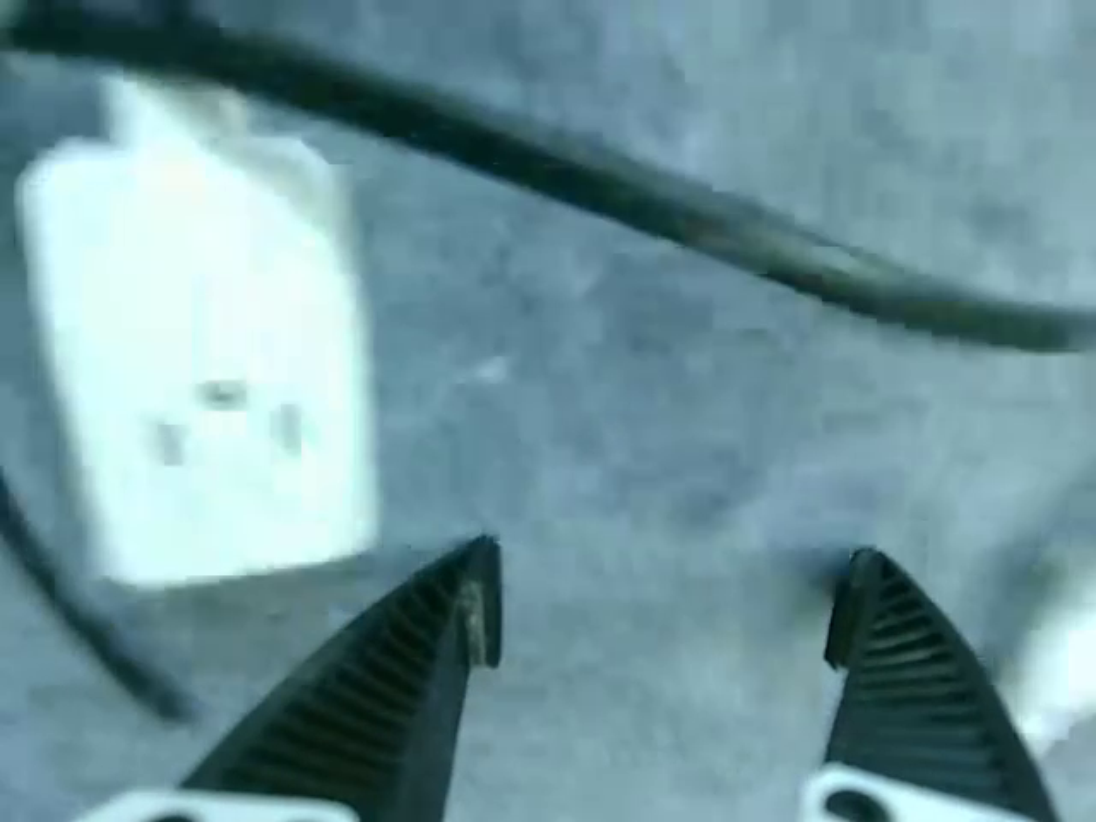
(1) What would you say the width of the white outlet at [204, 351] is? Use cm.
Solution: The white outlet at [204, 351]: about 4.4cm.
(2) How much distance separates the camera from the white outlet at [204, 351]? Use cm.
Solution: That's 10.7cm.
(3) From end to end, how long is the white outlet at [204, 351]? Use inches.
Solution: I'd guess 2.7in.
